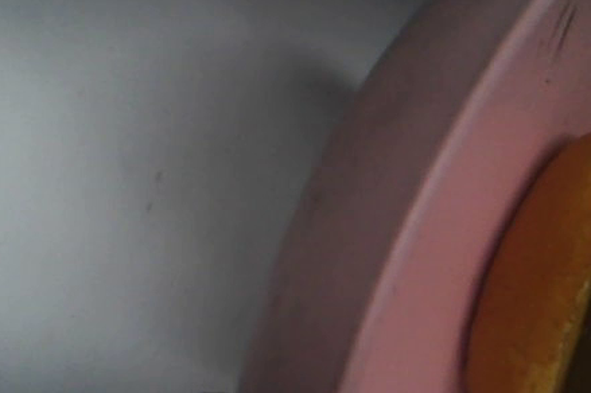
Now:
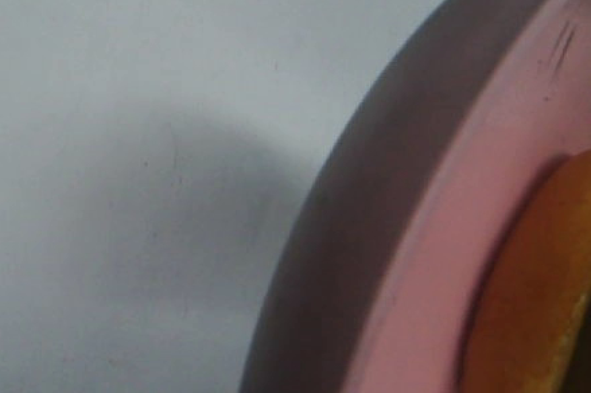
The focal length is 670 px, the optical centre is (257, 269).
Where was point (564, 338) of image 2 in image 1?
moved
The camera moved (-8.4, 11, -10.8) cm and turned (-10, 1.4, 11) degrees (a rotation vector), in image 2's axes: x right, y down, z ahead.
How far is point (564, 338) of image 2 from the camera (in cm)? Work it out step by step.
Same point in image 1: it moved, so can't triangulate
Depth ≈ 13.8 cm
